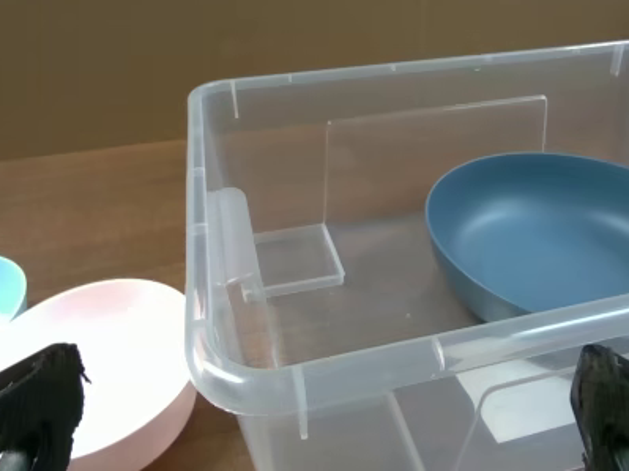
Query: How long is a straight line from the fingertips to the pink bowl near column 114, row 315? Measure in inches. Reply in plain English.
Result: approx 10.1 in
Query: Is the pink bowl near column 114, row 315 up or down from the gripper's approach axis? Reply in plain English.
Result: It's down.
